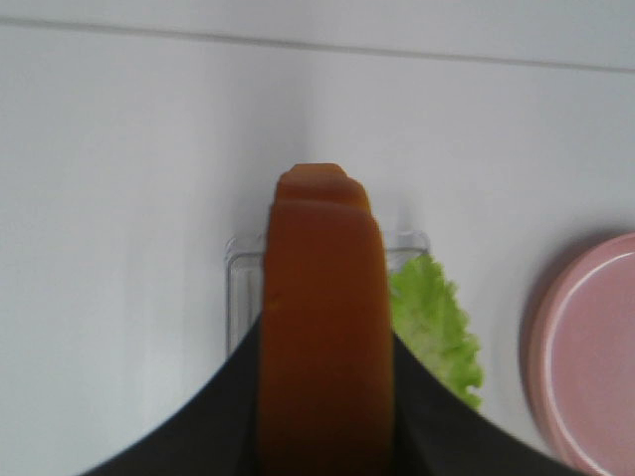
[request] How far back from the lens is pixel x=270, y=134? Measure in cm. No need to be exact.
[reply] 35
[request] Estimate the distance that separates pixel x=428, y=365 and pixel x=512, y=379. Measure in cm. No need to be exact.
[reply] 10
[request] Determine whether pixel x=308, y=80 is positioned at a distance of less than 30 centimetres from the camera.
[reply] no
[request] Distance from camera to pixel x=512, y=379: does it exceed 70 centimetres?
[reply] no
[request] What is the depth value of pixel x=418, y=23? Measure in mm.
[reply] 384
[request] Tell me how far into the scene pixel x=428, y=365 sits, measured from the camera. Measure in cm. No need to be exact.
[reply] 32
